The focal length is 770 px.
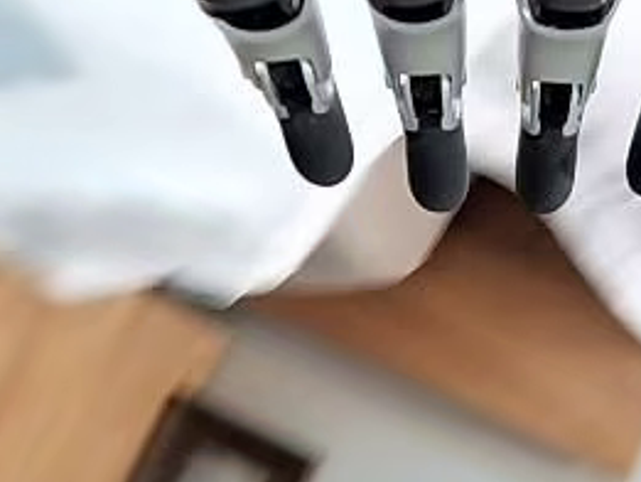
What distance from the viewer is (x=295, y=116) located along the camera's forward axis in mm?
162

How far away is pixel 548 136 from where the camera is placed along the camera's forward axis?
0.181 m

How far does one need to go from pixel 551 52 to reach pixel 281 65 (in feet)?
0.186

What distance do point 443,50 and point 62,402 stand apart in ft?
2.076

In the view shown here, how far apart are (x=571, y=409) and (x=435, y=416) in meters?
0.158

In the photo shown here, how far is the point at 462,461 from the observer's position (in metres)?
0.808

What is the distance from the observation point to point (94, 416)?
0.756 meters

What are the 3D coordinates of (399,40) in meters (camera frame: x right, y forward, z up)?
(0.015, 0.145, 0.036)

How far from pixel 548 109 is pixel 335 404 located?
2.421 ft

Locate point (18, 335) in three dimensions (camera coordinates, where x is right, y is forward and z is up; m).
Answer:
(-0.216, 0.622, -0.073)

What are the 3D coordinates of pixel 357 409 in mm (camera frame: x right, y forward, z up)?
(40, 867, -191)

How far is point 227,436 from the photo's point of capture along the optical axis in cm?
90.5

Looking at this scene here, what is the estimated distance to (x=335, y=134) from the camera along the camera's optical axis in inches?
6.72

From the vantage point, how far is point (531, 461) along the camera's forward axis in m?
0.783

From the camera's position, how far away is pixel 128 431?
0.819 m

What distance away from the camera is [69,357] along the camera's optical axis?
2.260 ft
